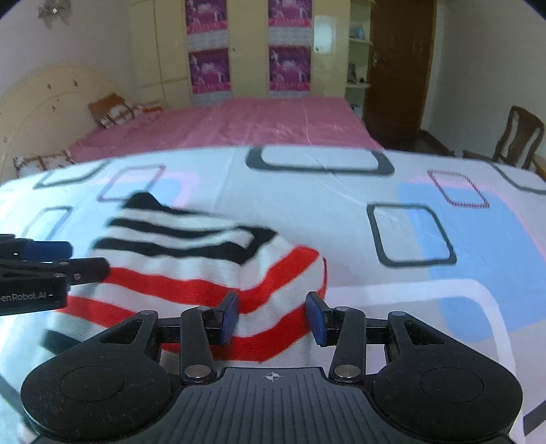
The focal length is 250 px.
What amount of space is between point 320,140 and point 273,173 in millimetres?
759

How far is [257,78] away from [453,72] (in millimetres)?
2153

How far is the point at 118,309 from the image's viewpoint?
14.4cm

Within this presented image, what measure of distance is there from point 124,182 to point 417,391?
1.496 ft

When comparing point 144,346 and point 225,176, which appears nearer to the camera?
point 144,346

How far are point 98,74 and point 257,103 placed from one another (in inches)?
52.62

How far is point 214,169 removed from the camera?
1.252 ft

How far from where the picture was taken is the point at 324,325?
9.4 centimetres

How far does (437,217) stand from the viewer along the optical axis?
0.29 m

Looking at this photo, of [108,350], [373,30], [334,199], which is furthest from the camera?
[373,30]

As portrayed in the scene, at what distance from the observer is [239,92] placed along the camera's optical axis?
2096 mm

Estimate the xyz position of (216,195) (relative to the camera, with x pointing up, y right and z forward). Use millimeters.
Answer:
(53, -76, 328)

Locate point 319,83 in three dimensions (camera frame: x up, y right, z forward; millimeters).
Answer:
(1415, 430, 2041)

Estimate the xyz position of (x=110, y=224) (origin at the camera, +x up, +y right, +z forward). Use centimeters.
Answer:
(1.1, -16.9, 22.3)

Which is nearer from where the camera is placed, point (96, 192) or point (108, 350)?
point (108, 350)

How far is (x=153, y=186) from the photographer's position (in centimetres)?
35.6

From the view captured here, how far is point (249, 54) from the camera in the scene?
1.85 m

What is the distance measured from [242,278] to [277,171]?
0.24m

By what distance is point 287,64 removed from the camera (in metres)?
1.92

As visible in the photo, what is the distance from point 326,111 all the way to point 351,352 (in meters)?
1.55

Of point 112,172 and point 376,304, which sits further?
point 112,172

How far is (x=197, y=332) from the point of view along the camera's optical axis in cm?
7.6

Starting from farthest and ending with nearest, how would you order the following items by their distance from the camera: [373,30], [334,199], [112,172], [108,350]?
[373,30] → [112,172] → [334,199] → [108,350]
